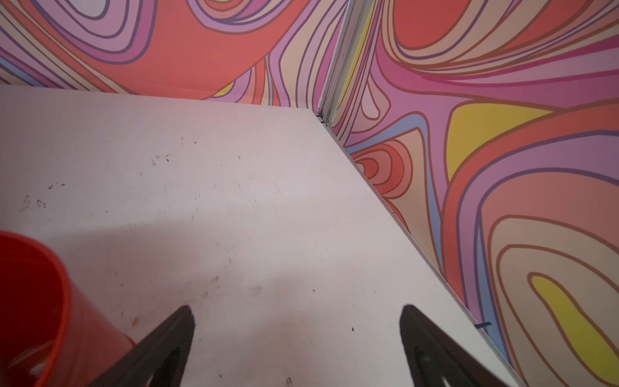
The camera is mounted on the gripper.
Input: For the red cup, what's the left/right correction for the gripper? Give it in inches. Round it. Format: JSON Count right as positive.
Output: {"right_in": -3}
